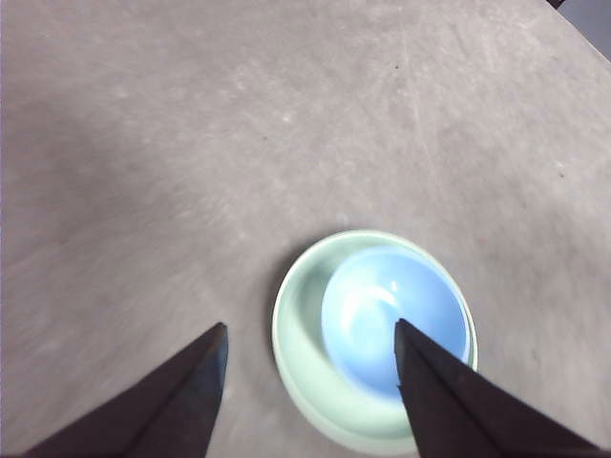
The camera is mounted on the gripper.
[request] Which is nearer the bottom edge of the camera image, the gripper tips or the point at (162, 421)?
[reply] The point at (162, 421).
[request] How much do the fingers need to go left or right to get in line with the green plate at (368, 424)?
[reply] 4.8 cm to the right.
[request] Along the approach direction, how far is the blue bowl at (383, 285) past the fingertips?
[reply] 28.2 cm.
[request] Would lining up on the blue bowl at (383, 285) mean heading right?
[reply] Yes.
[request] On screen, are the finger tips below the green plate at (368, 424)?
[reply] No.
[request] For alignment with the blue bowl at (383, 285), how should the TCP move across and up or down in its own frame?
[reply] 7.0 cm to the right; 13.4 cm down.
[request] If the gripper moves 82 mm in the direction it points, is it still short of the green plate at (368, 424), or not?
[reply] Yes.
